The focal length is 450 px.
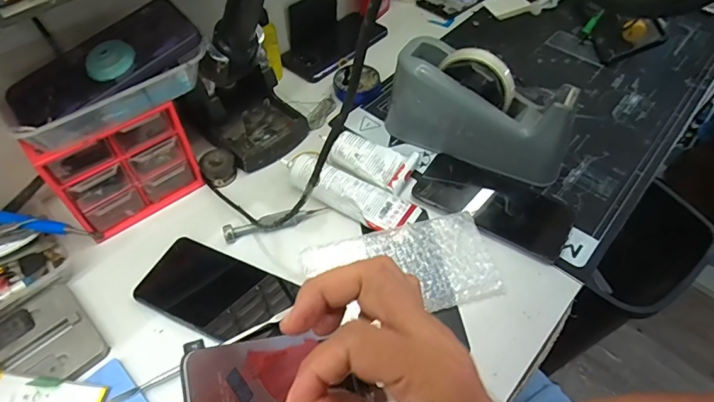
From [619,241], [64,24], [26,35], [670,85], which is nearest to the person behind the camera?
[26,35]

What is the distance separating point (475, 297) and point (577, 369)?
0.95 meters

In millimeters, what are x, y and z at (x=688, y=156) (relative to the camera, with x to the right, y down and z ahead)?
(774, -104, 1055)

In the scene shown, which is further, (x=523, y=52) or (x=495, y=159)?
(x=523, y=52)

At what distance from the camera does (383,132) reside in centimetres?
55.5

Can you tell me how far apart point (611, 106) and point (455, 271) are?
0.34m

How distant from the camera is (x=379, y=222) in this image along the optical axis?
0.46 metres

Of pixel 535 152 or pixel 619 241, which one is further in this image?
pixel 619 241

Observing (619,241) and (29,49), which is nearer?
(29,49)

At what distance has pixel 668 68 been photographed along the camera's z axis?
635mm

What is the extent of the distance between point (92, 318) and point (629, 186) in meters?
0.57

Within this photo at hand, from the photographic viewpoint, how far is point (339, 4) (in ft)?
2.27

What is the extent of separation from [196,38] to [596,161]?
454 mm

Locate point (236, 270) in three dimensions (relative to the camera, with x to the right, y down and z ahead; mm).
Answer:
(-117, 67, 437)

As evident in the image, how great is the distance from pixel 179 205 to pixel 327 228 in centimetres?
16.5

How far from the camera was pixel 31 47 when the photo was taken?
410 mm

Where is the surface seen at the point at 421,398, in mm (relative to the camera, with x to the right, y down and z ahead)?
(27, 83, 190)

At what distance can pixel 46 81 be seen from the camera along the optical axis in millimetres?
406

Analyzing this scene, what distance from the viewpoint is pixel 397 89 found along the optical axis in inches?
20.24

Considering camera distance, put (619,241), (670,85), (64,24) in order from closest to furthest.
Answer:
1. (64,24)
2. (670,85)
3. (619,241)

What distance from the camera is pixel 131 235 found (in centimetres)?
46.9

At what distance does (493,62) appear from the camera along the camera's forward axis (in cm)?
45.6

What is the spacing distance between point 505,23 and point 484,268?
438 millimetres
